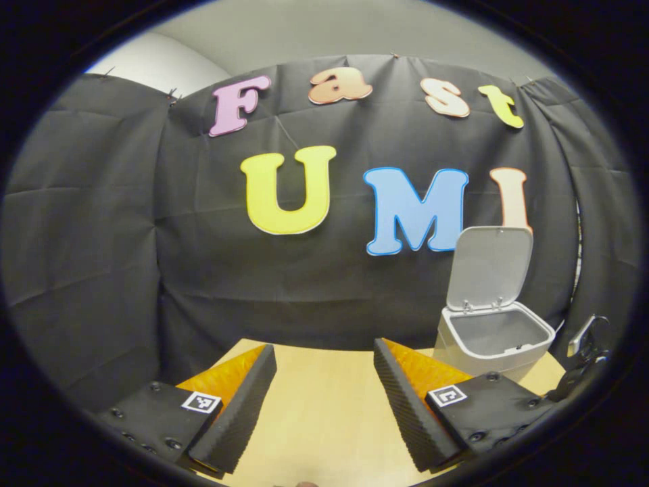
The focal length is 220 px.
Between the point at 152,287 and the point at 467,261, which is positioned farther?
the point at 152,287

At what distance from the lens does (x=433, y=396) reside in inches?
2.32

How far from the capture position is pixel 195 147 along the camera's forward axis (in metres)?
0.75

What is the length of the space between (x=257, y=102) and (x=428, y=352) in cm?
129.1

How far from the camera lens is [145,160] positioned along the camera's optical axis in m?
0.70

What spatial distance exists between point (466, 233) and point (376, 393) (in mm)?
504

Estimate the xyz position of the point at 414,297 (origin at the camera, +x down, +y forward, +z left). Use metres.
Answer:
(0.218, 0.700, -0.323)

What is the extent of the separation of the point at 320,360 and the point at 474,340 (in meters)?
0.48

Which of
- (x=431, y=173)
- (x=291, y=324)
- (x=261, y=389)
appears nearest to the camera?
(x=261, y=389)

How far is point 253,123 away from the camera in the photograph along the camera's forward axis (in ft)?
2.35

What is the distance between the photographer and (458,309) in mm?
403

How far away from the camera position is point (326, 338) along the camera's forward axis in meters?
0.75

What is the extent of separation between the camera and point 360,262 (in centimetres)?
70.7

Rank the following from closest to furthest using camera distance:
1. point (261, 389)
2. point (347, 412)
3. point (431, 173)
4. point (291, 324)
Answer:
point (261, 389)
point (347, 412)
point (431, 173)
point (291, 324)

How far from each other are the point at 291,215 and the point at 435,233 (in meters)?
0.50

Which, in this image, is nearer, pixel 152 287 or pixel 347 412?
pixel 347 412

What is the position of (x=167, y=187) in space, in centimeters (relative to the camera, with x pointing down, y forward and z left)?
(-29.6, 76.8, 71.1)

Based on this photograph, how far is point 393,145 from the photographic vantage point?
0.66 metres

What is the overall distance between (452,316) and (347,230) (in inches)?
17.45

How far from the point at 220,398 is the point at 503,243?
540mm

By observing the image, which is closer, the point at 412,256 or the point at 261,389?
the point at 261,389

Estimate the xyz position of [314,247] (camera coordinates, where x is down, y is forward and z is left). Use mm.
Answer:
(17, 732, 36)

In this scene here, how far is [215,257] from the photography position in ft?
2.54
